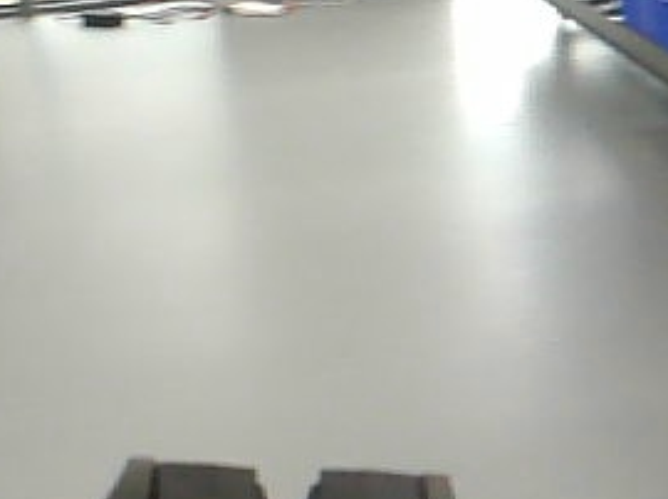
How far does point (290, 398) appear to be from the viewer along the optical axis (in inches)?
80.28

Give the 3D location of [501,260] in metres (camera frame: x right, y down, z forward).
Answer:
(0.337, 0.023, 2.497)

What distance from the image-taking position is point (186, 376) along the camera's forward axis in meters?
2.138

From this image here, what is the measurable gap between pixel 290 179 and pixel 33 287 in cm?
76.4

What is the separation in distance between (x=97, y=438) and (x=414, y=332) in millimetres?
613

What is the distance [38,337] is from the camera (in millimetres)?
2329

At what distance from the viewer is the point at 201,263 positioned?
259.6cm

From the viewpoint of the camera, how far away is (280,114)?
11.619 feet

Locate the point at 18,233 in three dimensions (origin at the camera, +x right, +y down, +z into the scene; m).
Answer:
(-0.743, -0.039, 2.853)

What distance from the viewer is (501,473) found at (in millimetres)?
1806

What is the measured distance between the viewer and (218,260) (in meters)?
2.605

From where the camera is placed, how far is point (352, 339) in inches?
87.69

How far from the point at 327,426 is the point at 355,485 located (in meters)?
1.865

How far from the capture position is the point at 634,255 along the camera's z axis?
2.475 m

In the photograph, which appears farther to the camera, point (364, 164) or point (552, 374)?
point (364, 164)

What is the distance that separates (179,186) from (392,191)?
0.549 metres

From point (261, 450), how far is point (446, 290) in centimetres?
63.5

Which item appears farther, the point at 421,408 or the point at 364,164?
the point at 364,164

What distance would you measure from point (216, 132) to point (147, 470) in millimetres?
3384

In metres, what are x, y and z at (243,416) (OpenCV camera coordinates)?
(-0.147, 0.275, 1.996)
